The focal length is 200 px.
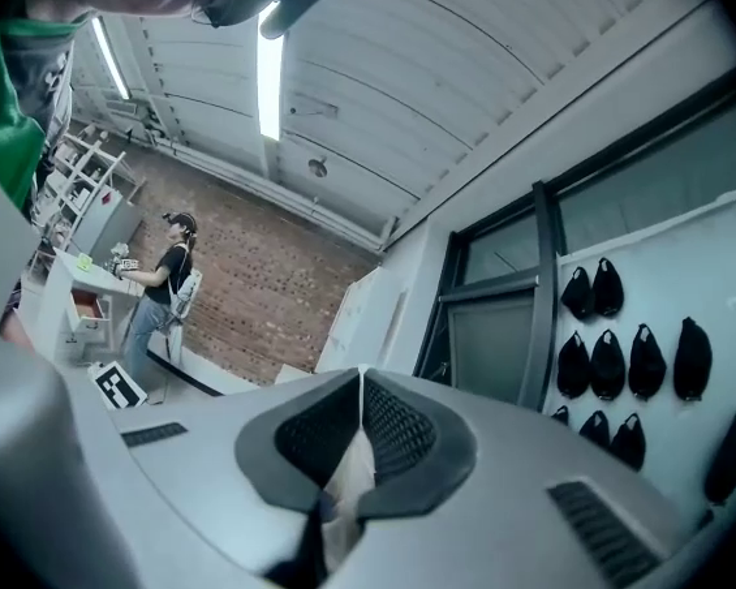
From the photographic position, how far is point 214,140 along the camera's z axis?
182.7cm

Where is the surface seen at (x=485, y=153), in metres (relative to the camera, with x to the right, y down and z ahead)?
(0.890, -1.034, 1.122)

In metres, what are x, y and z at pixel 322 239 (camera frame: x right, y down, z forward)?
(-0.630, -0.757, 2.588)

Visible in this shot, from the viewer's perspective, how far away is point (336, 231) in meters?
2.540

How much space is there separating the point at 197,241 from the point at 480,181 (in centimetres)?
318.3

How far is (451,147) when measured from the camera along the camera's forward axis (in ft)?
4.240

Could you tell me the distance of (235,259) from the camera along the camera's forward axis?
7.132 feet

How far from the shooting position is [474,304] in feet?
4.619

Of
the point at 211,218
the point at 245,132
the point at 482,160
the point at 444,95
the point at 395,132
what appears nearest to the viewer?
the point at 444,95

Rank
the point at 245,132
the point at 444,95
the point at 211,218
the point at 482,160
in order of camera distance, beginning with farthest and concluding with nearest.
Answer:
the point at 211,218 > the point at 245,132 > the point at 482,160 > the point at 444,95

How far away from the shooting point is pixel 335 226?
2.401 metres

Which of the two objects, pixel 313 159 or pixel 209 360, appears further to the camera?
pixel 209 360

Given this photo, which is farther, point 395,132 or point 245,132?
point 245,132

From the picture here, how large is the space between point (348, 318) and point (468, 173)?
167.7cm

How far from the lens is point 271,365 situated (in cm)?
219.9

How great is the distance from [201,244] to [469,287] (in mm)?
3036

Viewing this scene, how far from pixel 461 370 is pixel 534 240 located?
1.113 m

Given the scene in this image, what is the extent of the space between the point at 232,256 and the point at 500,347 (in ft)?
9.495

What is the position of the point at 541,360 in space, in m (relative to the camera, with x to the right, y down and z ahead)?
(0.764, 0.310, 0.699)

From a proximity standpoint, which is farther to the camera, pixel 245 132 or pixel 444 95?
pixel 245 132

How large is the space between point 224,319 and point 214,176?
2084mm

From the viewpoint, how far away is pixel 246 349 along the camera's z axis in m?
2.123

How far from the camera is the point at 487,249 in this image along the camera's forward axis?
155.2 cm
